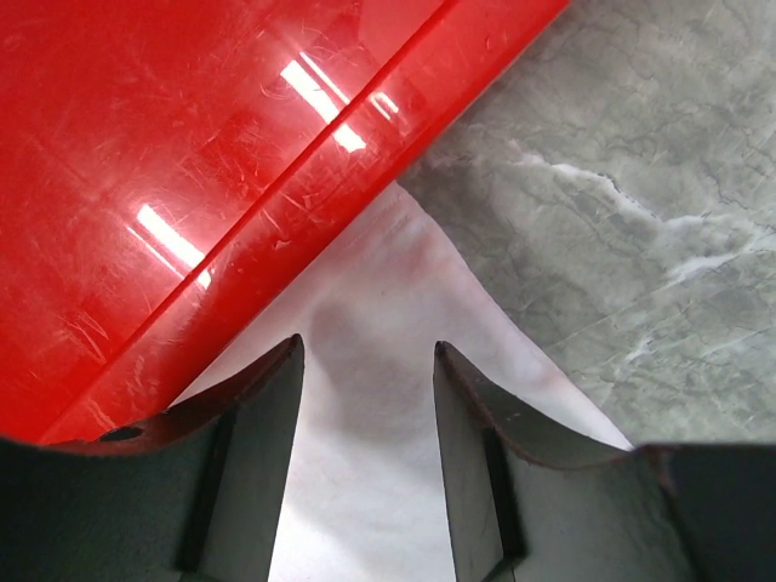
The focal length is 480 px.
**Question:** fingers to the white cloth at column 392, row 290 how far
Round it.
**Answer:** roughly 2 cm

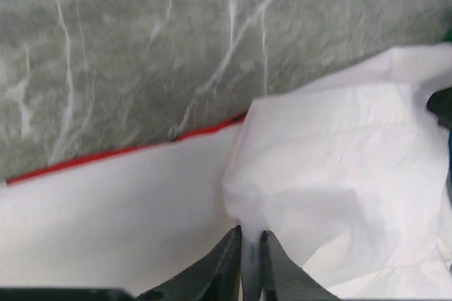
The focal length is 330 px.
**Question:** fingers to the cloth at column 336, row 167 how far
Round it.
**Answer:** roughly 8 cm

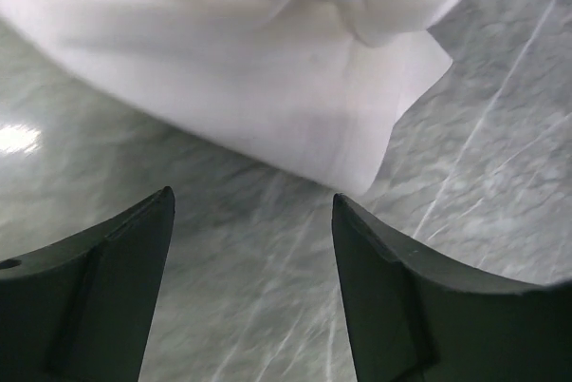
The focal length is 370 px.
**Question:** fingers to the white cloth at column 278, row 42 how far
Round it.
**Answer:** roughly 7 cm

